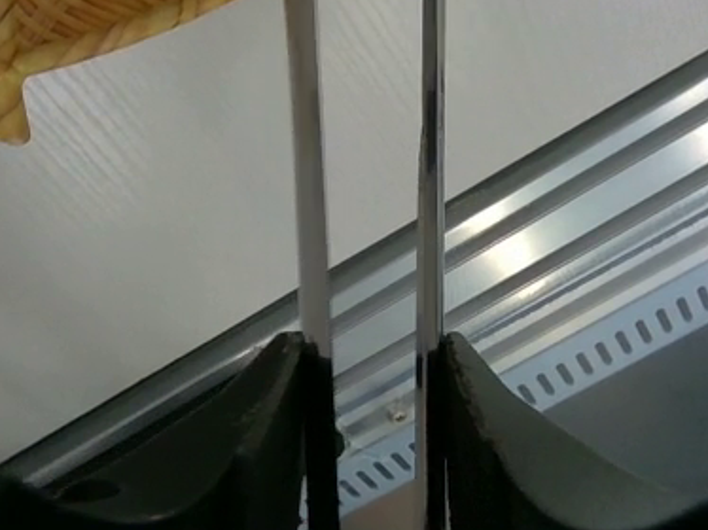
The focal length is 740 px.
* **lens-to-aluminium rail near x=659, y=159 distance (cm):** 31.0
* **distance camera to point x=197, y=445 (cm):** 9.0
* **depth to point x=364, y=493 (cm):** 40.5
